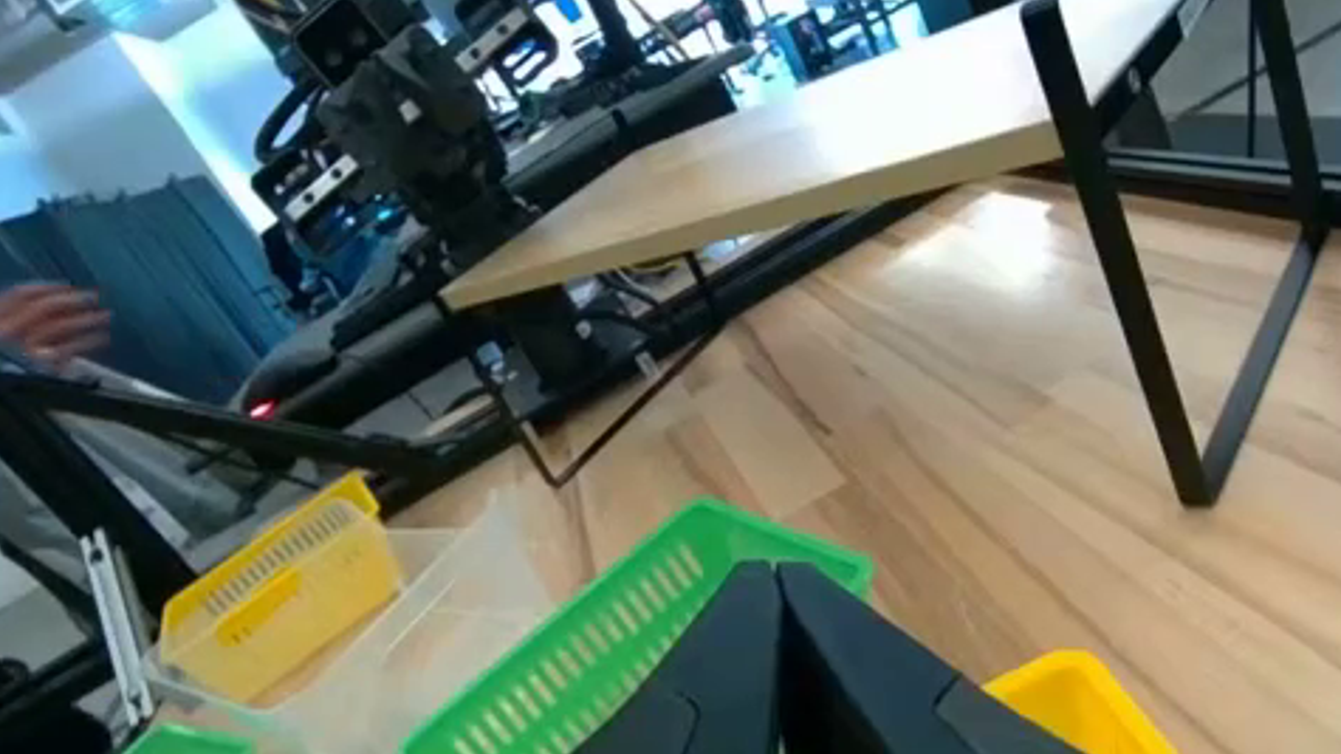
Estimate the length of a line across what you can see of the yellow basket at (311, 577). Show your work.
Physical size ≈ 14.0 cm
Edge pixels: (185, 673), (379, 528)
Size in the image = √((379 - 185)² + (673 - 528)²) = 242 px
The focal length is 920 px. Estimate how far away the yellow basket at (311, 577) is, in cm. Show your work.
Distance = focal length × physical size / size in the image = 920 × 14.0 / 242 = 53.2 cm
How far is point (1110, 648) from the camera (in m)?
0.287
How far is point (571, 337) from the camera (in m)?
0.715
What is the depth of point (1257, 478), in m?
0.316
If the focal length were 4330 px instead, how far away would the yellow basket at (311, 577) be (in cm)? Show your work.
Distance = focal length × physical size / size in the image = 4330 × 14.0 / 242 = 250.5 cm
